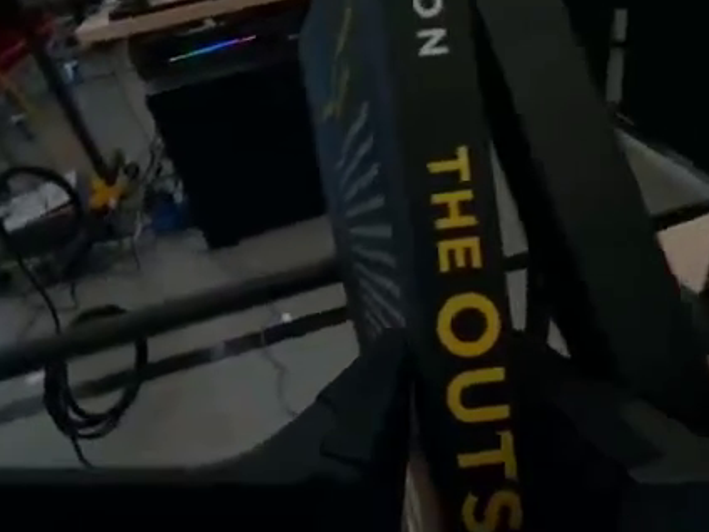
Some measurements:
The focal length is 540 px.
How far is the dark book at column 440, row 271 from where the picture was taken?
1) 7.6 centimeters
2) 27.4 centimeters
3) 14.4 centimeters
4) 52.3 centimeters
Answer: 1) 7.6 centimeters
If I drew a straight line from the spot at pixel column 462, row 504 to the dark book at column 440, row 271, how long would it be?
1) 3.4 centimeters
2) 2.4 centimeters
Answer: 1) 3.4 centimeters
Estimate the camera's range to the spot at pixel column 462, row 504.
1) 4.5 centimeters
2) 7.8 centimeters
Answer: 2) 7.8 centimeters
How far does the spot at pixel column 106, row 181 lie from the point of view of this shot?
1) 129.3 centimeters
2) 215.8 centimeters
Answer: 2) 215.8 centimeters
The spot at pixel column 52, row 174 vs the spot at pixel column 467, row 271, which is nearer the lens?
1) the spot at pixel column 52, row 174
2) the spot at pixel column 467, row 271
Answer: 2) the spot at pixel column 467, row 271
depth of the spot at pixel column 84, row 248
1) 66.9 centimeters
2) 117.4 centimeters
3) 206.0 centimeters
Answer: 3) 206.0 centimeters
